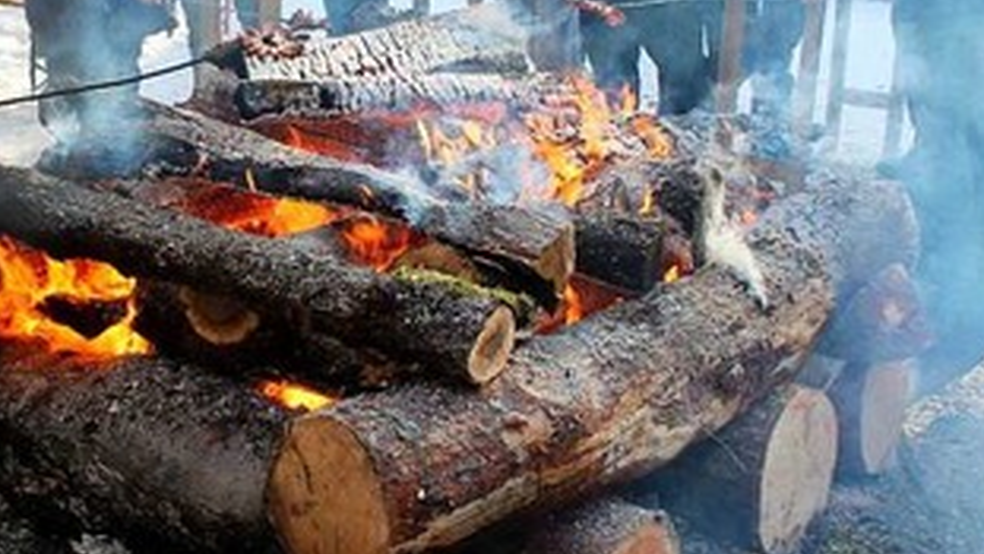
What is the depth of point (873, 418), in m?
4.45
